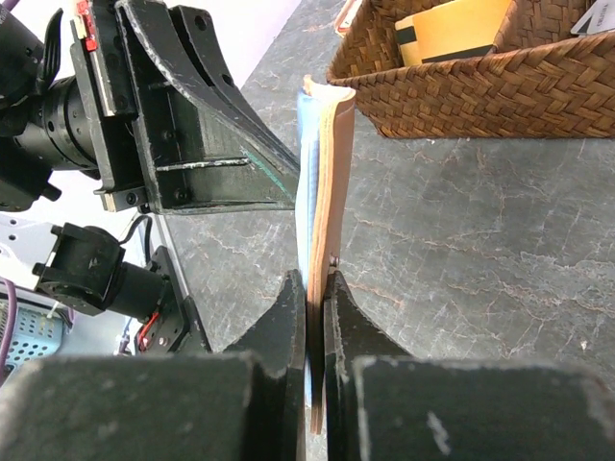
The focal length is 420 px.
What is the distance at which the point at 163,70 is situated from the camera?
0.611 ft

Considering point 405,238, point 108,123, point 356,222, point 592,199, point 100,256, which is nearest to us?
point 108,123

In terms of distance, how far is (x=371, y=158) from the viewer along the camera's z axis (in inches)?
14.88

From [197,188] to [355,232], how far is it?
170 mm

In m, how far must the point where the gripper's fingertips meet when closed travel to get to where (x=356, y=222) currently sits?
0.212

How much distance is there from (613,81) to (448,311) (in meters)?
0.152

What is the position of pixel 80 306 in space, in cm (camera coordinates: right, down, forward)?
(-25.6, 8.6, 47.5)

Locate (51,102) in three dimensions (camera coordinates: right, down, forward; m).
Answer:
(-0.142, -0.071, 0.233)

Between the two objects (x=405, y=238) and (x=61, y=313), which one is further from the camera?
(x=61, y=313)

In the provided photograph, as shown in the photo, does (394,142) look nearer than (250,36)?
Yes

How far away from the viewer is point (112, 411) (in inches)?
1.24

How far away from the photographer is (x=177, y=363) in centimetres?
3.4

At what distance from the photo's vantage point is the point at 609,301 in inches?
7.85

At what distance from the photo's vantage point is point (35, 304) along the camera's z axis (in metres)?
0.794

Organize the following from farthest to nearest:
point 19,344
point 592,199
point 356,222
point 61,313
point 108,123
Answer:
point 61,313
point 19,344
point 356,222
point 592,199
point 108,123

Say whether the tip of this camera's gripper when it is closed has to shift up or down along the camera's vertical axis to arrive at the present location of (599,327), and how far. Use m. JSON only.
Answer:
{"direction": "down", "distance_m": 0.031}

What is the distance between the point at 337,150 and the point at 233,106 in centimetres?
11.9

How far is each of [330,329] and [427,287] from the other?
0.203m

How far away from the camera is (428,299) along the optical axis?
0.274 meters

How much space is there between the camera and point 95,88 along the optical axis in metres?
0.195

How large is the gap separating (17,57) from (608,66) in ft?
0.971

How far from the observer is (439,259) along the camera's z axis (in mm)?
280

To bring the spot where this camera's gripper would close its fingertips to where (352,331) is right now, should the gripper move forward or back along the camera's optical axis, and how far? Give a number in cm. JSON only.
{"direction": "back", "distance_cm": 5.9}

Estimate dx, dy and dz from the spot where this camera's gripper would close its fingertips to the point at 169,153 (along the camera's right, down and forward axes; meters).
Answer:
(-0.072, -0.056, 0.059)

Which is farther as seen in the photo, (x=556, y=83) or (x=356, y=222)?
(x=356, y=222)

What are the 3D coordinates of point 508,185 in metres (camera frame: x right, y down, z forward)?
(0.132, -0.029, 0.266)

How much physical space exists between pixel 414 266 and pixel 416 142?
0.113m
